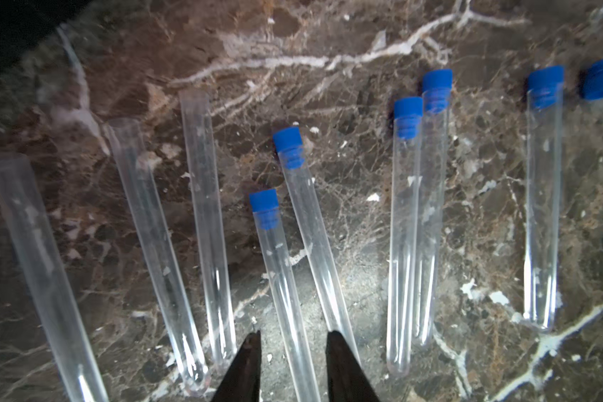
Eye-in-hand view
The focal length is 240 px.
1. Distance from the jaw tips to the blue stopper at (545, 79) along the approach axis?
about 10.2 cm
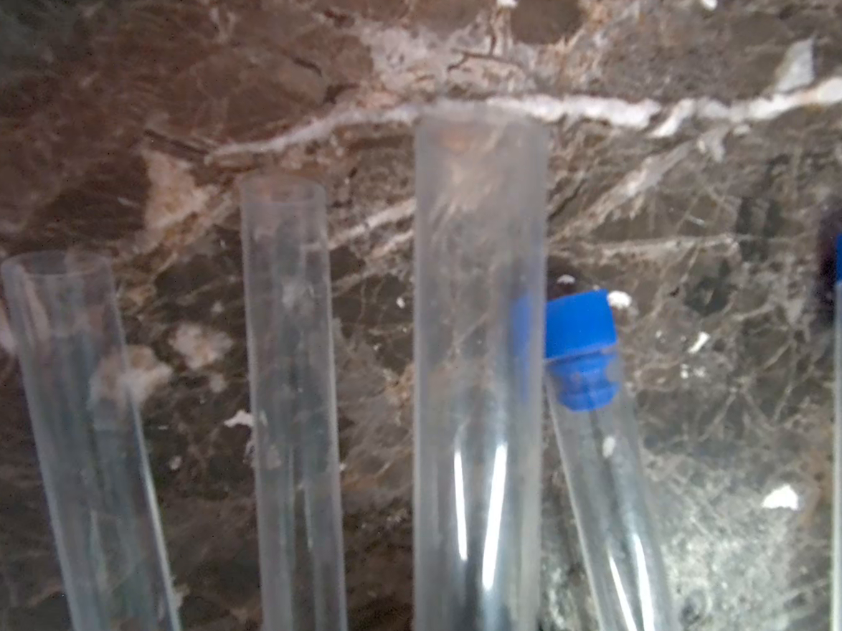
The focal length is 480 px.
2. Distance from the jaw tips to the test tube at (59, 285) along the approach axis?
about 2.3 cm
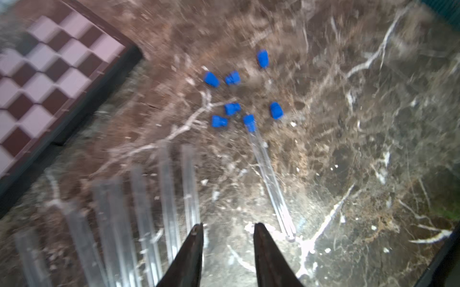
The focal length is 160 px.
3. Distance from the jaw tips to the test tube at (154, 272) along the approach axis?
about 4.5 cm
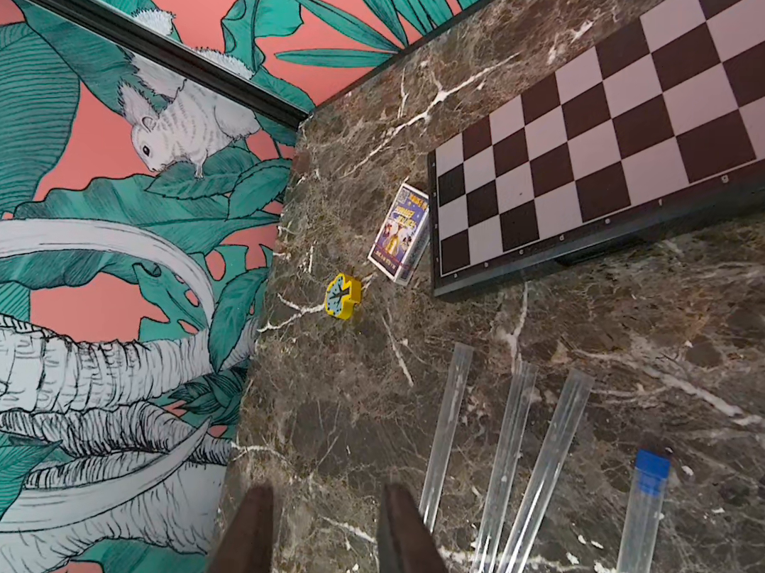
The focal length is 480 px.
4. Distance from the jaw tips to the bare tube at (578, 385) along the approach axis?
about 17.7 cm
